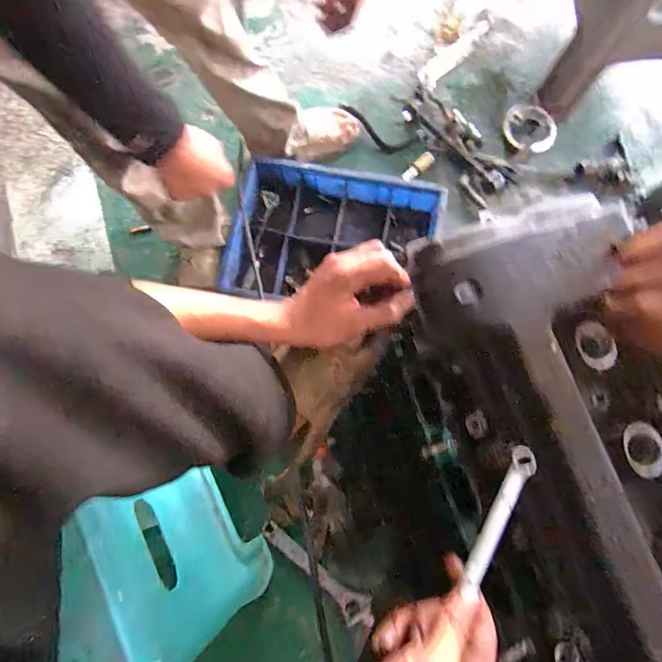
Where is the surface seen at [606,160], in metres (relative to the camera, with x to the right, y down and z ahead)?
(0.646, -0.400, 1.020)

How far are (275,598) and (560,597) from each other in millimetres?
679

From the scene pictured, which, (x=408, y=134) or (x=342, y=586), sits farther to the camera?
(x=408, y=134)

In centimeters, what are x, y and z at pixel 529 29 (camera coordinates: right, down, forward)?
(50.6, -77.0, 111.1)

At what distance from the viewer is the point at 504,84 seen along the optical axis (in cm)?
110.0

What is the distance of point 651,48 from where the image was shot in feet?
2.997

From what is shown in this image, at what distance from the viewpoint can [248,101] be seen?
868mm

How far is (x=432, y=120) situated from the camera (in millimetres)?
1051

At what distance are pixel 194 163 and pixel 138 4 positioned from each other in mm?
370

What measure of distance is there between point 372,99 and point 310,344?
940 mm

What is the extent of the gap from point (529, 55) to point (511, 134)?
0.215m

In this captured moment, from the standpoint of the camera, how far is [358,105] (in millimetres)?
1108

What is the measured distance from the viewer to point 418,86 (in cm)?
111.8

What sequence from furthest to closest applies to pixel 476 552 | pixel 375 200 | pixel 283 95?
pixel 375 200 → pixel 283 95 → pixel 476 552

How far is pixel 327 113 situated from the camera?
1038 mm

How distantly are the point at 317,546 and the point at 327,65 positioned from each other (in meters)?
1.162

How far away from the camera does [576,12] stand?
1.070 metres

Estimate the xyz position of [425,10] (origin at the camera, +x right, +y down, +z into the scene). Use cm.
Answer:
(25.1, -85.8, 116.4)

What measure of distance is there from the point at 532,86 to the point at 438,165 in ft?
0.982

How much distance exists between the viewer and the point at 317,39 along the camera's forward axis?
1.119m

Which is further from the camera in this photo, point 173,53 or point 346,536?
point 173,53

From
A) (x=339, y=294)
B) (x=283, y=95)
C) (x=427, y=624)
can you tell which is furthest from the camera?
(x=283, y=95)
